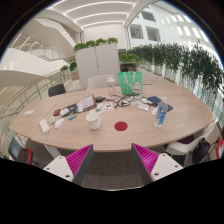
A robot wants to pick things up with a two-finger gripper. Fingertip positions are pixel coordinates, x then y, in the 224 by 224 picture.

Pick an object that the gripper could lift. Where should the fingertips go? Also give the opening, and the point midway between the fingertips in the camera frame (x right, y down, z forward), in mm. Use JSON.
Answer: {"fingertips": [[157, 102], [169, 103]], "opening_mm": 78, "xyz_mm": [297, -48, 440]}

